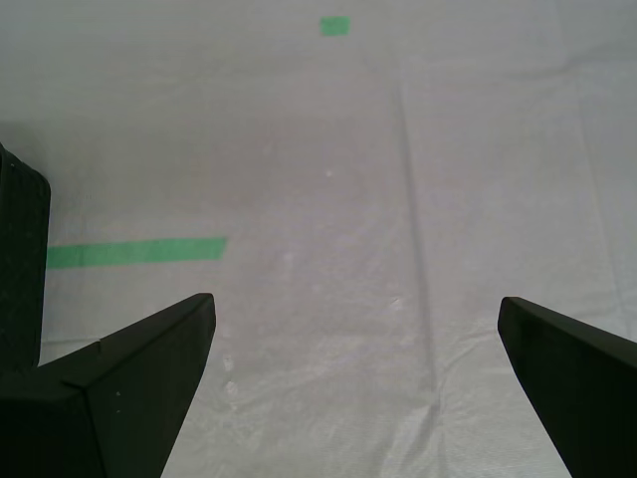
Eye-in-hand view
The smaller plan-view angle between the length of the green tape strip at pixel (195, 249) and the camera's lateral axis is 4 degrees.
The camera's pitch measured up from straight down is 12 degrees.
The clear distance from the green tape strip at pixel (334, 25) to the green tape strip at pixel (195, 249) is 0.220 m.
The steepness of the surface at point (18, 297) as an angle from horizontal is 86 degrees.
